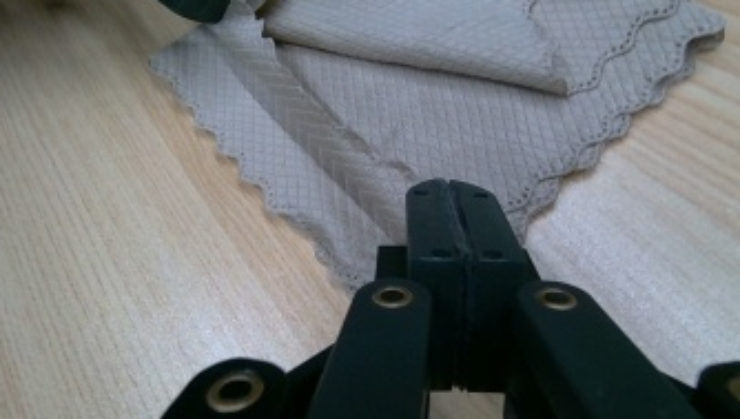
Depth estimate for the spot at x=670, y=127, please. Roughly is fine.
5in from the camera.
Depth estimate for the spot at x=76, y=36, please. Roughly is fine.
7in from the camera.
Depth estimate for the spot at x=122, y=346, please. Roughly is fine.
5in from the camera.
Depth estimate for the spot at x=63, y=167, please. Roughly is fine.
6in from the camera.
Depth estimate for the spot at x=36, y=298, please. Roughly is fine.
5in from the camera.
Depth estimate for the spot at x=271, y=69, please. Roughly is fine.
6in from the camera.
